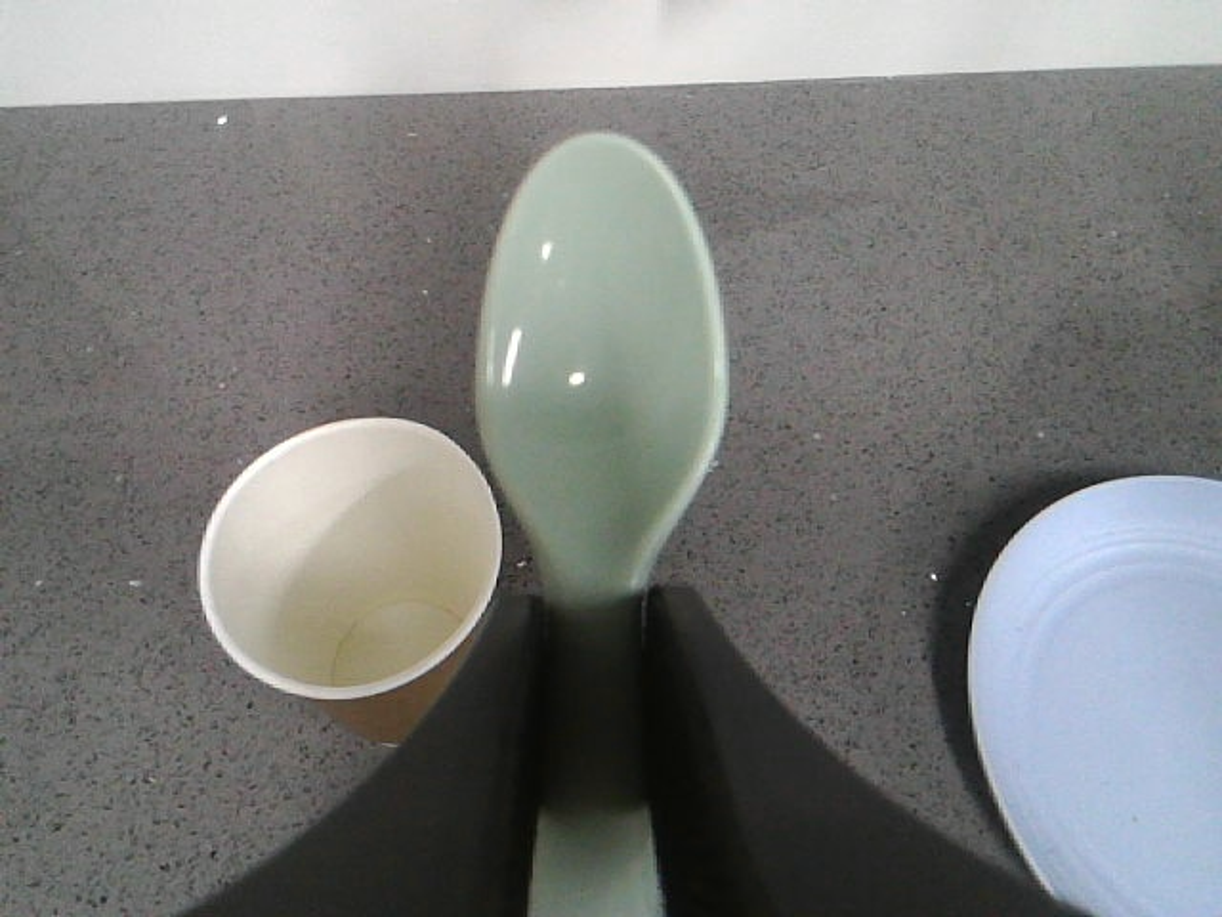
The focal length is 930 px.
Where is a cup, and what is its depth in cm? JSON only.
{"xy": [350, 554], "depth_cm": 34.0}
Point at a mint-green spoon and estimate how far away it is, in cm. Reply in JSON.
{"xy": [600, 381], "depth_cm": 12.6}
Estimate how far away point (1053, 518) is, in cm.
40.1
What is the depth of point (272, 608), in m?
0.30
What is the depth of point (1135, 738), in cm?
37.4
